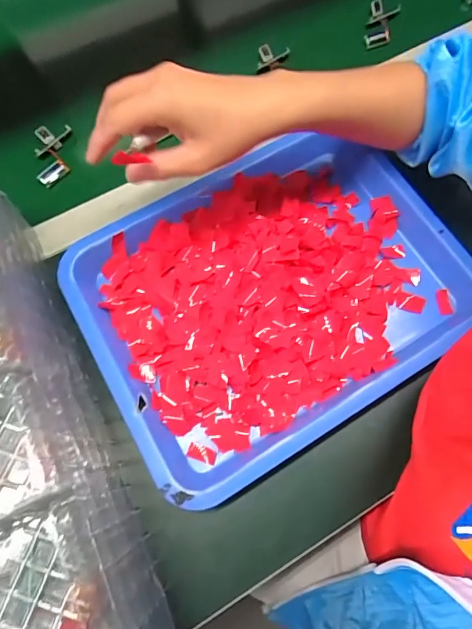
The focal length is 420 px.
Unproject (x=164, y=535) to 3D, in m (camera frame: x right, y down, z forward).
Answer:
(-0.056, 0.178, 0.353)

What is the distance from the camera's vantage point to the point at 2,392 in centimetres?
28.4

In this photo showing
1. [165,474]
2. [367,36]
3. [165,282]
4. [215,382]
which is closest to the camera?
[165,474]

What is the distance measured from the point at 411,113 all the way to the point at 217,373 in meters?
0.27

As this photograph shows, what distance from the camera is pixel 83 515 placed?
0.28m

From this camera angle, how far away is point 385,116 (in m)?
0.32

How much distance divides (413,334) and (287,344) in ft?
0.38

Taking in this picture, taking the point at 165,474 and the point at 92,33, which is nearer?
the point at 165,474

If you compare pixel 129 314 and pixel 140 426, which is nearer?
pixel 140 426

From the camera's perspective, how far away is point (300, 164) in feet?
1.46

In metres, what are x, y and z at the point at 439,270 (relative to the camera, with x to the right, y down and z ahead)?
(0.198, -0.043, 0.389)

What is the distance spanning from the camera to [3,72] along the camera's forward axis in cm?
111.3

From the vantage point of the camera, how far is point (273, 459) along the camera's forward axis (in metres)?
0.33

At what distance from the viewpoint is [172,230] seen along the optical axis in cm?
41.4

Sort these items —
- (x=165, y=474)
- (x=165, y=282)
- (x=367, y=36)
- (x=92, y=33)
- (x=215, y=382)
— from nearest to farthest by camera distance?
(x=165, y=474) → (x=215, y=382) → (x=165, y=282) → (x=367, y=36) → (x=92, y=33)

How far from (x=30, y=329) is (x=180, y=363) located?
4.73 inches

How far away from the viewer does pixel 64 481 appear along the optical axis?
0.924 ft

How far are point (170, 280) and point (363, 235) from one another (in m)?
0.19

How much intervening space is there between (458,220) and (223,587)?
402 mm

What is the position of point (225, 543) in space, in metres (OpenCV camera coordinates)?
(-0.007, 0.186, 0.352)

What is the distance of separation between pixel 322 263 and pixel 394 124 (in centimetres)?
13.3

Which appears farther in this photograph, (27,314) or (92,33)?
(92,33)

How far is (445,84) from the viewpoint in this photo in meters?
0.30
